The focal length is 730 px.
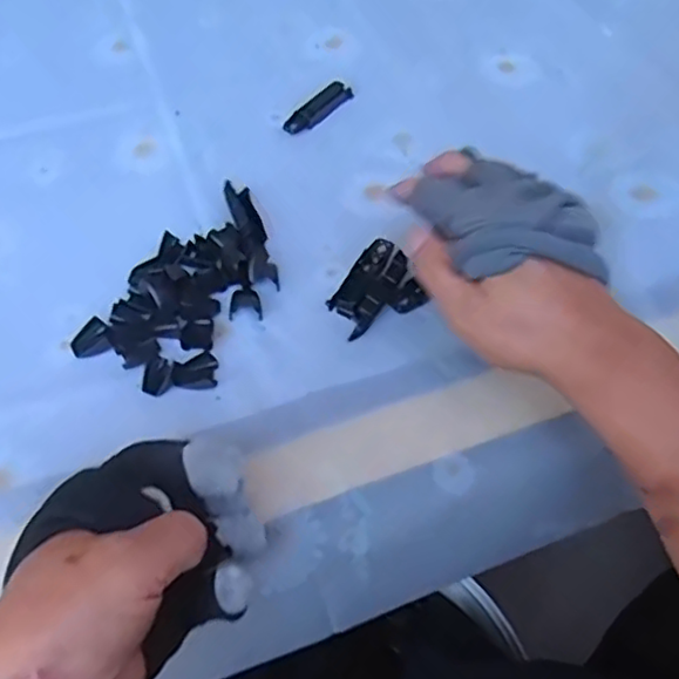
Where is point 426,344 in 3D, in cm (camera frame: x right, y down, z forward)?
(4.9, 0.3, 41.6)

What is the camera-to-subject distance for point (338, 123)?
1.745ft

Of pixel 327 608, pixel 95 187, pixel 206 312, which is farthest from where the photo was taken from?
pixel 95 187

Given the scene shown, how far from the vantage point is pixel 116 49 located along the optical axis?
22.77 inches

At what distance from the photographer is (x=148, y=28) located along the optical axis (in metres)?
0.59

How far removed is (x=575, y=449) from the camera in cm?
38.9

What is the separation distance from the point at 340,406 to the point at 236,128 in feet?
0.79

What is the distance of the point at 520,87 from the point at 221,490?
39.2cm

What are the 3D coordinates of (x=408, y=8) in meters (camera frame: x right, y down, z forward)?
(0.058, -0.279, 0.619)

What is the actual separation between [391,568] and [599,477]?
4.83 inches

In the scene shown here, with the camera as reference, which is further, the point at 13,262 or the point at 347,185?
the point at 347,185

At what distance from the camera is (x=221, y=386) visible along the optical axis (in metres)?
0.40

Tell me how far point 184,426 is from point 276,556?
0.08m

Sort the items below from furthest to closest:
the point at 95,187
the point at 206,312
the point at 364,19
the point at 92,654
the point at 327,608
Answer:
the point at 364,19 → the point at 95,187 → the point at 206,312 → the point at 327,608 → the point at 92,654

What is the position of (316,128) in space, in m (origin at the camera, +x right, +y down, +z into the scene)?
(-0.017, -0.152, 0.527)

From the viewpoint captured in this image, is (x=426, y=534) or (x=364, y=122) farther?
(x=364, y=122)

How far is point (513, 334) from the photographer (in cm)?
35.3

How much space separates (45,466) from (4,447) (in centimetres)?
2.6

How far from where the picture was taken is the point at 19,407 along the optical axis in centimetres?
39.4

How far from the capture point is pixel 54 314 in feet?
1.41

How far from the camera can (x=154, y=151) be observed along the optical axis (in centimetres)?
51.0

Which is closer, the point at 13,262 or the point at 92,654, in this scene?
the point at 92,654

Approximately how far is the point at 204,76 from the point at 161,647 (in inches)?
16.59
